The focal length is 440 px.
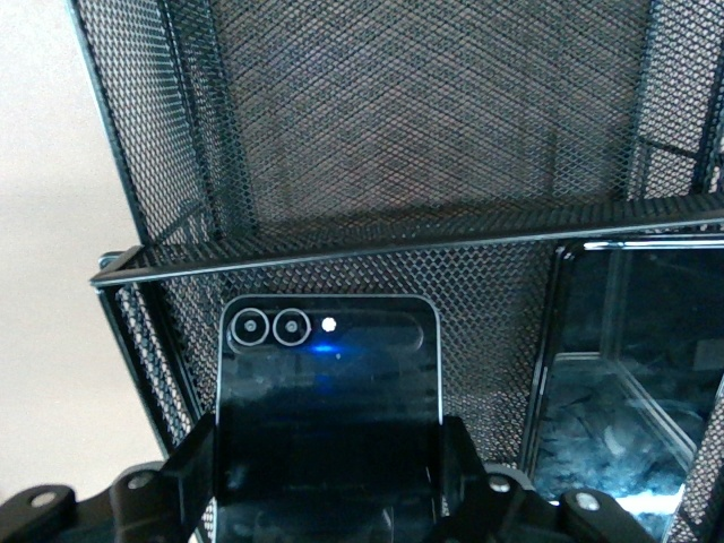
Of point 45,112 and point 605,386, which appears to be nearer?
point 605,386

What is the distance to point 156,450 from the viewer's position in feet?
1.164

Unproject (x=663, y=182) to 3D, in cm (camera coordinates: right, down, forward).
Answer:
(16.7, -5.1, 24.3)

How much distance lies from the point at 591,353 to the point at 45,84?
30.8cm

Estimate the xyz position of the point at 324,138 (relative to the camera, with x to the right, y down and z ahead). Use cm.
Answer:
(-2.4, -8.0, 25.9)

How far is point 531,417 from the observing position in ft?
0.580

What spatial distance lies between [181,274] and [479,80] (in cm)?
20.3

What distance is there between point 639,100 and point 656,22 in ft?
0.128

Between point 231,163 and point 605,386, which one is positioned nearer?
point 605,386

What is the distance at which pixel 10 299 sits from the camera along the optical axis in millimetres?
295

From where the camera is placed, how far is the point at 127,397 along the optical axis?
33.1cm

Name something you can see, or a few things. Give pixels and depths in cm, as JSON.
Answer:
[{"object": "dark flip phone", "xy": [329, 408], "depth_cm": 13.7}]

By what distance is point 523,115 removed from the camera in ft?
0.841

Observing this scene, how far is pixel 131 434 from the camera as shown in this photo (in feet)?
1.137

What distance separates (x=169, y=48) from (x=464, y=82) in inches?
6.08

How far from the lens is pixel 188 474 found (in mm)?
120

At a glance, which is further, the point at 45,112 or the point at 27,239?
the point at 27,239

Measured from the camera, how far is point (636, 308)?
0.507 feet
